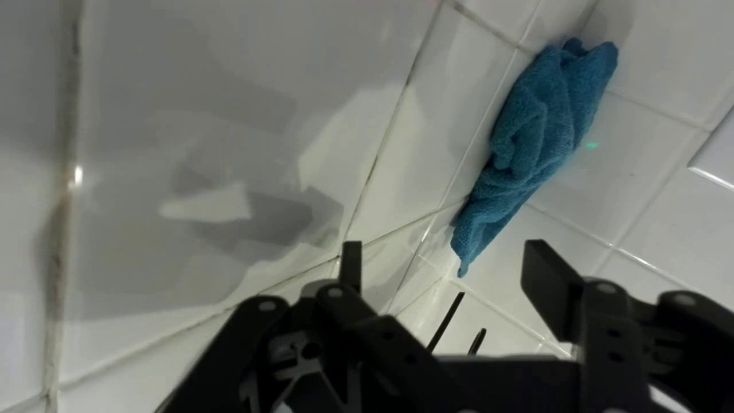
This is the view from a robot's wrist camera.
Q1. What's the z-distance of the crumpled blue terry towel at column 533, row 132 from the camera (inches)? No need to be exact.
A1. Depth: 11 in.

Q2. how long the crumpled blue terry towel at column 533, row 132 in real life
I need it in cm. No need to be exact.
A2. Best guess, 19 cm.

